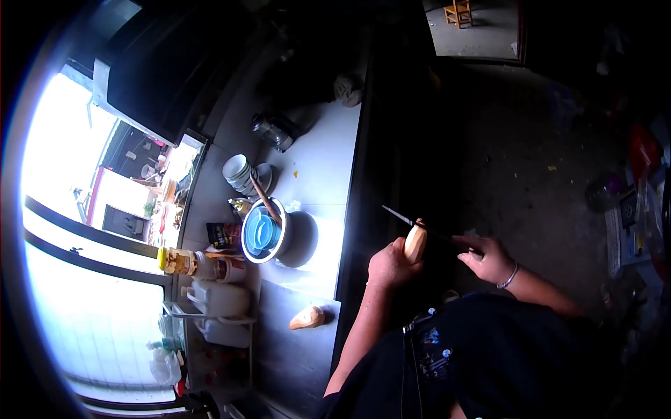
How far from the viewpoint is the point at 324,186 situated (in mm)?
832

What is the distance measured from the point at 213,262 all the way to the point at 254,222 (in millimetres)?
267

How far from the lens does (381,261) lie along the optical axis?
416mm

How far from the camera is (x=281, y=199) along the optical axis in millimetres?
901

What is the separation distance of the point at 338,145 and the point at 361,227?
0.346m

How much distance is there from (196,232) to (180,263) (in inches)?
7.26

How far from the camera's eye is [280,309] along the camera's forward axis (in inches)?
29.92

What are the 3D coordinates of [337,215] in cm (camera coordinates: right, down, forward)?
(-5.5, -0.2, 78.5)

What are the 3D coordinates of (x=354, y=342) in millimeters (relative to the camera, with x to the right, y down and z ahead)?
(3, 218, 329)

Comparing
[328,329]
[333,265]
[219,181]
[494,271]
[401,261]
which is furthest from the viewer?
[219,181]

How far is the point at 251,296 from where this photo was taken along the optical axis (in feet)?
2.745

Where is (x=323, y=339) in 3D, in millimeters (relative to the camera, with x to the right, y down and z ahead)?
(-100, 420, 646)

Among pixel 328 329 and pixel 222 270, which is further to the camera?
pixel 222 270

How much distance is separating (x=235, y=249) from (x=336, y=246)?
1.615 ft

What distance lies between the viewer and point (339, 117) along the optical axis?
2.937 ft

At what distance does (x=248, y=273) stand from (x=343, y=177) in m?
0.606

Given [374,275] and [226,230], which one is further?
[226,230]

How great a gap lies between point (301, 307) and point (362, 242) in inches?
13.65

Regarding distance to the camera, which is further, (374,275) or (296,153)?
(296,153)

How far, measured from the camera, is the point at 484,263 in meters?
0.319

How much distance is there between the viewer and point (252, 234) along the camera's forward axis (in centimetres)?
76.1

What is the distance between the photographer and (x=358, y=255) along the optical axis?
819 mm

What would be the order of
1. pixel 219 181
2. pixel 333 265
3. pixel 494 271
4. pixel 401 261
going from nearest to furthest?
pixel 494 271, pixel 401 261, pixel 333 265, pixel 219 181
